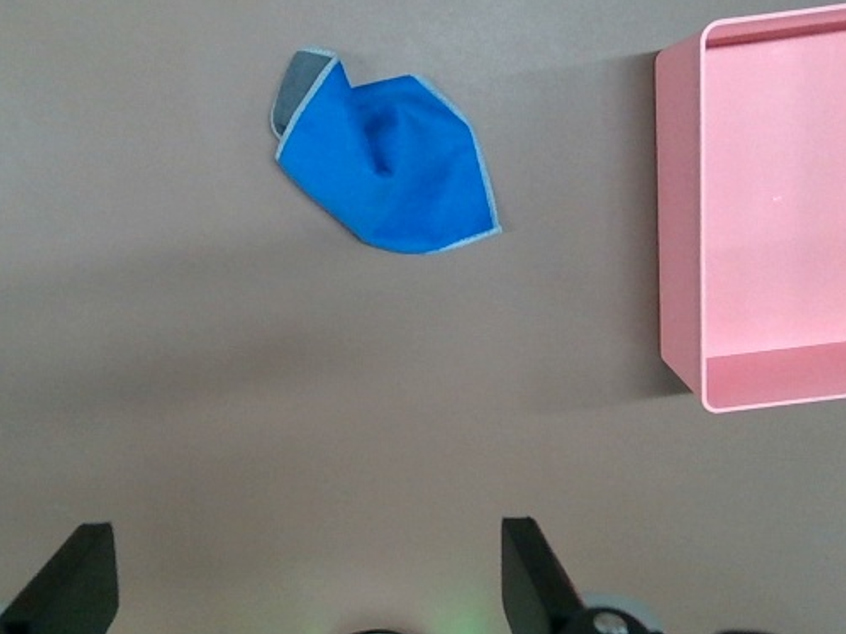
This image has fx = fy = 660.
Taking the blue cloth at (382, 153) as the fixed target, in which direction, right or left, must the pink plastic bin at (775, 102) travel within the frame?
left

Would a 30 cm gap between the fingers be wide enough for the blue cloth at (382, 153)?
yep

